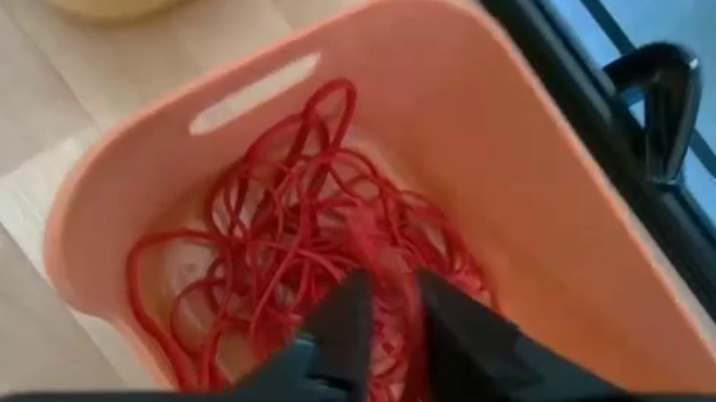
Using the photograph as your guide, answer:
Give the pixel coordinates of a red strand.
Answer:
(422, 383)

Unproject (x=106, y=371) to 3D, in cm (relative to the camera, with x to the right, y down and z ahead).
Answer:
(-9.0, 6.1, 16.8)

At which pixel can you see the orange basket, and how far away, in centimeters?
(538, 168), 17.3 centimeters

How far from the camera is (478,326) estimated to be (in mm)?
75

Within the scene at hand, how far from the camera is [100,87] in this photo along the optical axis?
189 millimetres

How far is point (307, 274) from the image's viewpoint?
0.607 ft

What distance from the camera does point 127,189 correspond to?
13.2 cm

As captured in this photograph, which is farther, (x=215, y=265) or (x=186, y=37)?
(x=186, y=37)

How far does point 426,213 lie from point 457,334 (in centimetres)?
14.4

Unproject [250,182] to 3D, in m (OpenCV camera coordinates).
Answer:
(-0.043, -0.007, 0.194)

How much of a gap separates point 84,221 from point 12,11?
4.98 inches

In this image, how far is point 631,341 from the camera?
0.181 m

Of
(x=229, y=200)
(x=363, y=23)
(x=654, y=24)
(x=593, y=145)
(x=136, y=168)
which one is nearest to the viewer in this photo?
(x=136, y=168)

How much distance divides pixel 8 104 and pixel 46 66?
0.068ft

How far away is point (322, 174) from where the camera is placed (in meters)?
0.202

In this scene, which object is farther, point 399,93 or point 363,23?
point 399,93

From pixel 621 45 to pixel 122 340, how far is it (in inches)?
71.72

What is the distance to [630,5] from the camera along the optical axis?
167.8cm

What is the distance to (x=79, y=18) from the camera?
191mm
